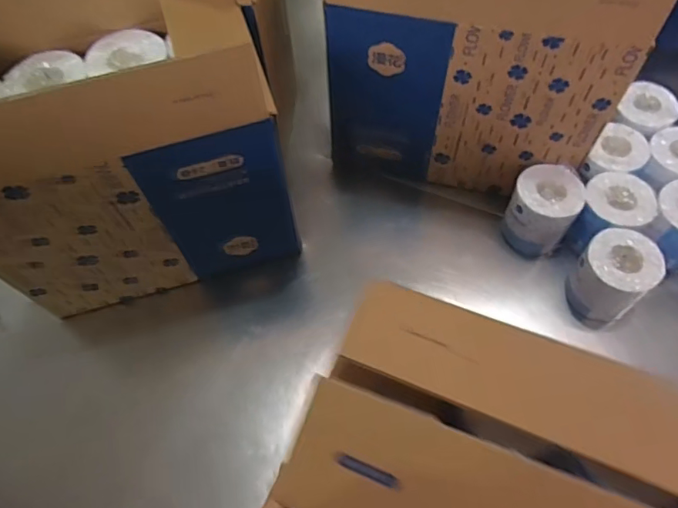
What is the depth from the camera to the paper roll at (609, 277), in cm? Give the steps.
Edge pixels: (571, 309), (650, 238)
Actual size parallel to the image plane ~ 15.9 cm
Size in the image = sqrt((650 - 571)**2 + (309 - 238)**2) = 106 px
Focal length ~ 520 px
Distance = focal length * actual size / size in the image = 520 * 15.9 / 106 = 78.0 cm
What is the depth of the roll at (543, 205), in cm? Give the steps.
Edge pixels: (543, 164), (543, 255)
Actual size parallel to the image plane ~ 14.6 cm
Size in the image = 255 - 164 = 91 px
Distance = focal length * actual size / size in the image = 520 * 14.6 / 91 = 83.4 cm
